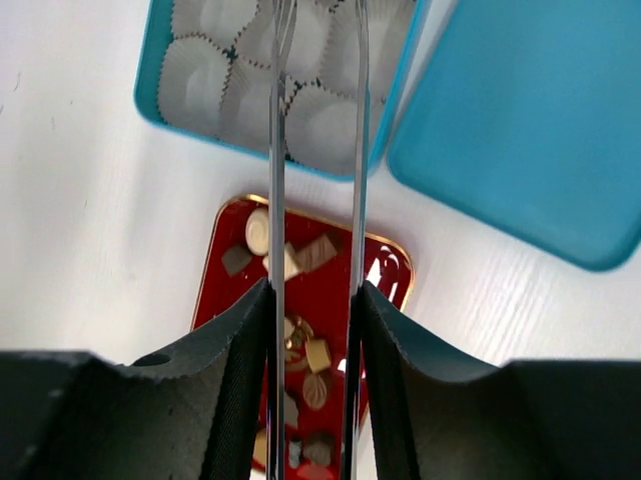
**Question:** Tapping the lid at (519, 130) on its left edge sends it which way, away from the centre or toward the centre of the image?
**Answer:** Away from the centre

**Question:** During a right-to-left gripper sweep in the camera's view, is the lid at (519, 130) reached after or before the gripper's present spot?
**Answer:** Before

